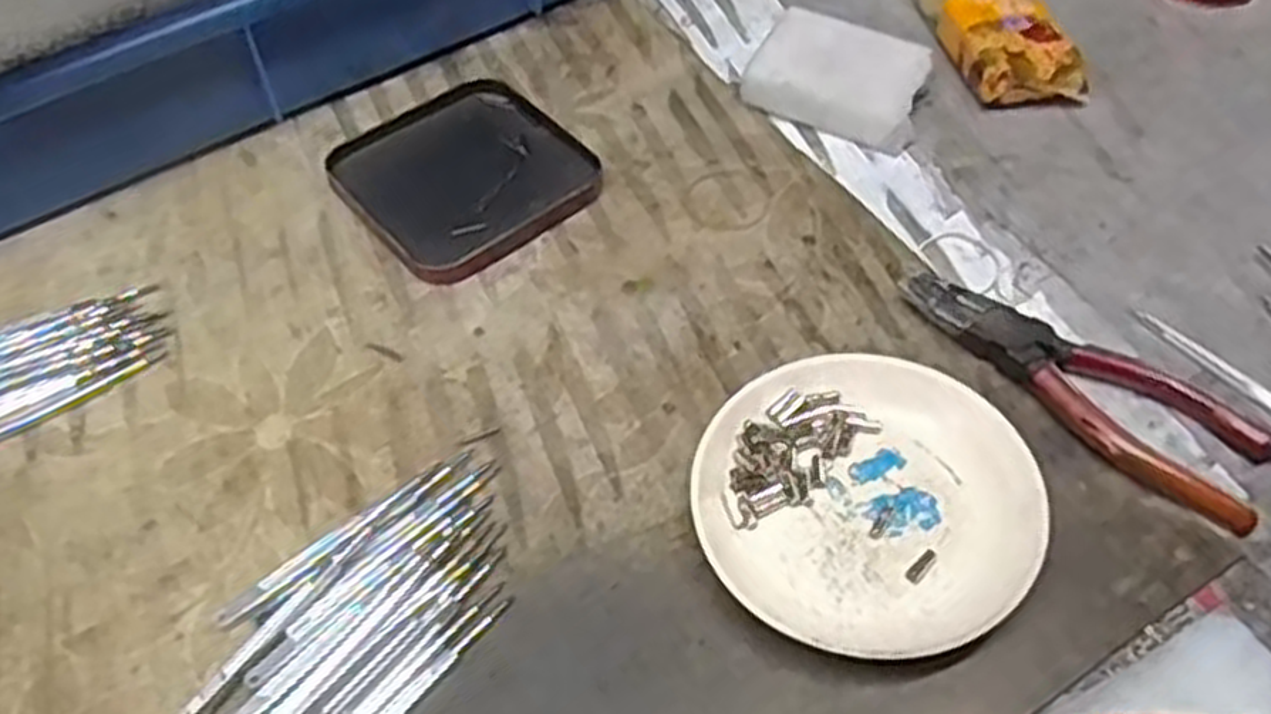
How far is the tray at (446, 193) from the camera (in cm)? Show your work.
Endpoints: (371, 231), (559, 124)
Real size ≈ 10.3 cm
Size in pixels = √((559 - 371)² + (231 - 124)²) = 216 px
Focal length ≈ 1060 px
Distance = focal length · real size / size in pixels = 1060 · 10.3 / 216 = 50.5 cm
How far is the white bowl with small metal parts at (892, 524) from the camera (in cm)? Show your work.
Endpoints: (690, 506), (1050, 506)
Real size ≈ 12.8 cm
Size in pixels = 1050 - 690 = 360 px
Distance = focal length · real size / size in pixels = 1060 · 12.8 / 360 = 37.7 cm
